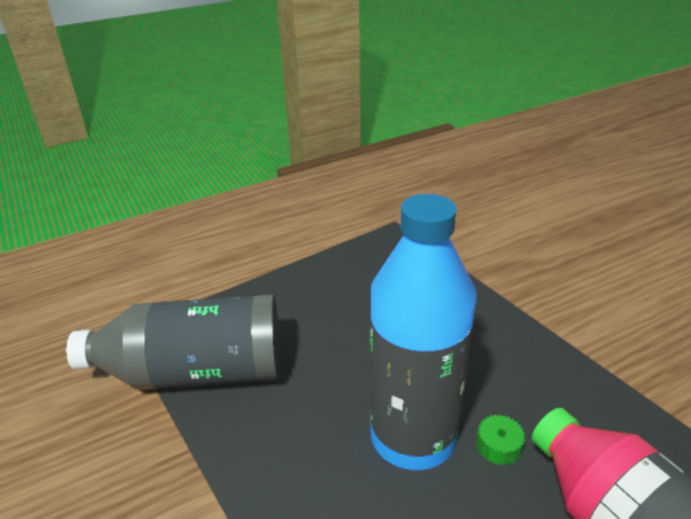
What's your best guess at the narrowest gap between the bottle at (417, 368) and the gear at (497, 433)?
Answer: 0.014m.
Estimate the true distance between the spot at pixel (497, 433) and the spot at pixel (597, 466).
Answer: 0.087m.
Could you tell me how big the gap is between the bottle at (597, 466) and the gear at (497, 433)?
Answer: 0.010m.
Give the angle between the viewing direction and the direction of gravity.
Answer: 54 degrees.
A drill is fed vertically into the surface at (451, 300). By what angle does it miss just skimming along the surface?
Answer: 26 degrees.
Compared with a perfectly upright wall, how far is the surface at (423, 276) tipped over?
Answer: 26 degrees.
